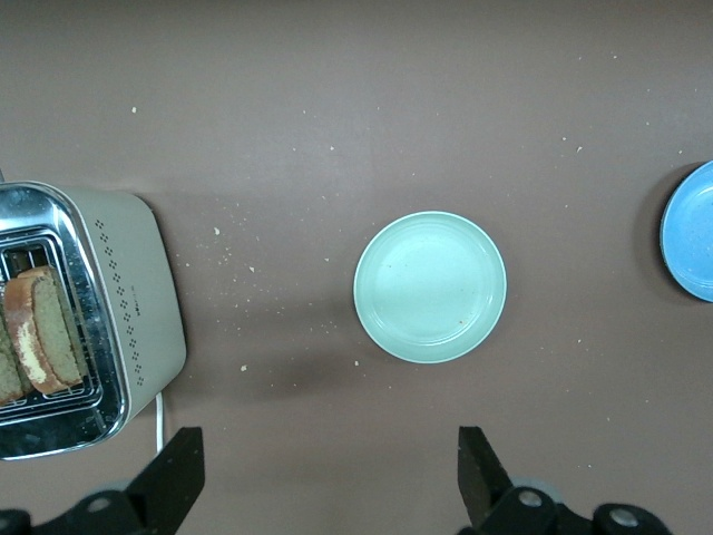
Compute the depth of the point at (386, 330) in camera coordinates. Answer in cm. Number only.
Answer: 57.2
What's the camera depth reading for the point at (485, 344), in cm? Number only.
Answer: 59.3
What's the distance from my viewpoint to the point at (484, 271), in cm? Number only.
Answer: 56.8
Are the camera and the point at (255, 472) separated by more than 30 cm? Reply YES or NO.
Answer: YES
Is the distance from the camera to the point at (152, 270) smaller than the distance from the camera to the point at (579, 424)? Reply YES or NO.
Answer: YES
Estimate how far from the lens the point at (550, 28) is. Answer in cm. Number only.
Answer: 54.3
